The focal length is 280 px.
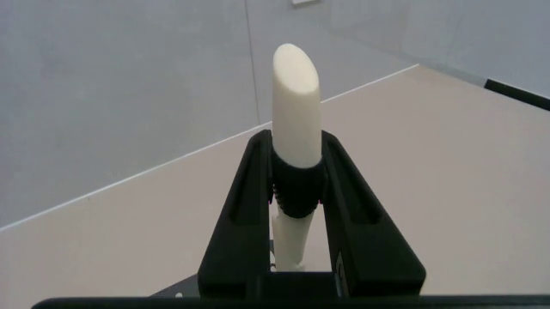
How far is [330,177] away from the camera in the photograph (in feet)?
0.29

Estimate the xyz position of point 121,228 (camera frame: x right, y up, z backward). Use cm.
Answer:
(-20.7, -9.6, -37.6)

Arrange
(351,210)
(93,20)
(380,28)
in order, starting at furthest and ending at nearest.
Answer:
(380,28) > (93,20) > (351,210)

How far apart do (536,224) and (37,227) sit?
65.4cm

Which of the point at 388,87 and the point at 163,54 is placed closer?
the point at 163,54

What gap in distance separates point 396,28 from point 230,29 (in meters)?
0.37

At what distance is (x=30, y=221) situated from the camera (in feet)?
1.28

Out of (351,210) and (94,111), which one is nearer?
(351,210)

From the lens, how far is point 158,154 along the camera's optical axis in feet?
1.49

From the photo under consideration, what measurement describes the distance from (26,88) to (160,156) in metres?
0.19

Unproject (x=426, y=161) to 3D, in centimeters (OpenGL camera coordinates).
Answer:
(23.3, -0.6, -43.0)

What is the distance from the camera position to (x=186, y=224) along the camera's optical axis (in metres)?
0.38

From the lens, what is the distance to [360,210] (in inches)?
3.11

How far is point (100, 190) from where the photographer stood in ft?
1.41

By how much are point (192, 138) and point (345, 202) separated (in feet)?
1.39

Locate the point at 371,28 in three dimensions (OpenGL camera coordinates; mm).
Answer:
(188, 251, -544)

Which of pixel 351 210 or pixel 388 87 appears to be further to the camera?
pixel 388 87

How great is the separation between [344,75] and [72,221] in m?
0.52

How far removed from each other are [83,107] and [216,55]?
19.1 centimetres

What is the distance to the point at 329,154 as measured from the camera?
0.10m

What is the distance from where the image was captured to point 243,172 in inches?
3.62

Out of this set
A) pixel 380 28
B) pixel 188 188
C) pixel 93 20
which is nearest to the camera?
pixel 93 20

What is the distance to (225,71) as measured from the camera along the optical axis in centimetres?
43.8
